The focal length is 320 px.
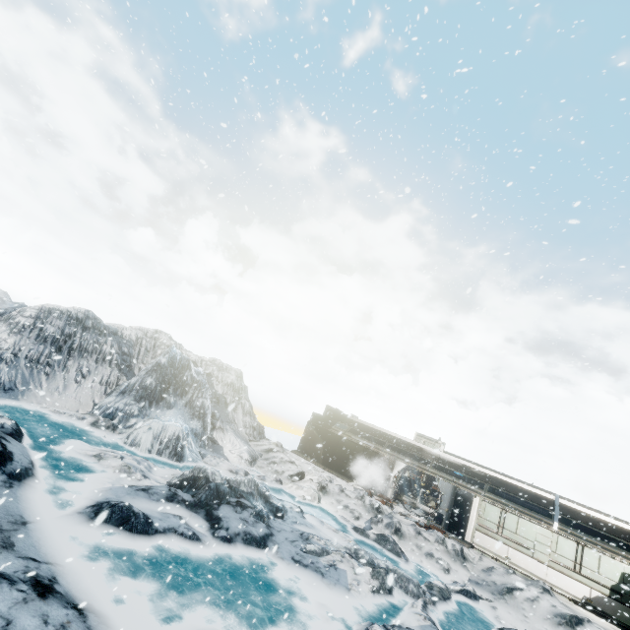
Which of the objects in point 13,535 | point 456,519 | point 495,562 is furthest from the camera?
point 456,519

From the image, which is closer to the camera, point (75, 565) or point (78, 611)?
point (78, 611)

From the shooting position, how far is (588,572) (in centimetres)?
1638

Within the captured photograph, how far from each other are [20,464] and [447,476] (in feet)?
75.1

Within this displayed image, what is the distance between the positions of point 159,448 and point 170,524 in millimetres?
6905

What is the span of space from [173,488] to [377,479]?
54.3ft

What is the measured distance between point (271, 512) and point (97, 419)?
33.3 ft

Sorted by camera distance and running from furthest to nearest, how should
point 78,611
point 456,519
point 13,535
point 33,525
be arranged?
point 456,519 > point 33,525 > point 13,535 > point 78,611

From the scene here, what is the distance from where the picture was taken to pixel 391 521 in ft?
59.7

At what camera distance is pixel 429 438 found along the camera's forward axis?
28250 mm

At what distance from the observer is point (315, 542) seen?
1233cm

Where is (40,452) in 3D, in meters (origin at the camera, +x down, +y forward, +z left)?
(4.97, 11.40, 9.92)

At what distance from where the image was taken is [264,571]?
981cm

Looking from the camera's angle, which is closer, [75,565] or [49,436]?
[75,565]

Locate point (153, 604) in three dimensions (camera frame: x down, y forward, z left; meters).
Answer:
(6.24, 6.78, 3.49)

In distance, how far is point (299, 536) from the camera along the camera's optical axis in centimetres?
1246

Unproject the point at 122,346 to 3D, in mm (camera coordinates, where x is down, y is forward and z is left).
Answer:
(2287, 22516, 13756)

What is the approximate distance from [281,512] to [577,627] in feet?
43.6

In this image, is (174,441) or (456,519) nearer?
(174,441)

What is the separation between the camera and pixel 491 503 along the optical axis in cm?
1958

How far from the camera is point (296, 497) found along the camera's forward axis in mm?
18281

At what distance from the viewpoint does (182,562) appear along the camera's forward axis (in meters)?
8.71

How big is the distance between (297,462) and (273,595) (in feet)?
50.6
